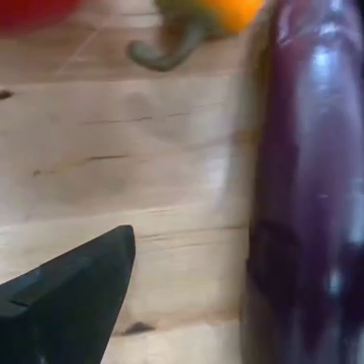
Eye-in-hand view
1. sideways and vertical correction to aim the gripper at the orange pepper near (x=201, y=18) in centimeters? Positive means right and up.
[-1.8, +6.7]
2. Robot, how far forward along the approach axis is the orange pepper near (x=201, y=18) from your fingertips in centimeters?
0.7
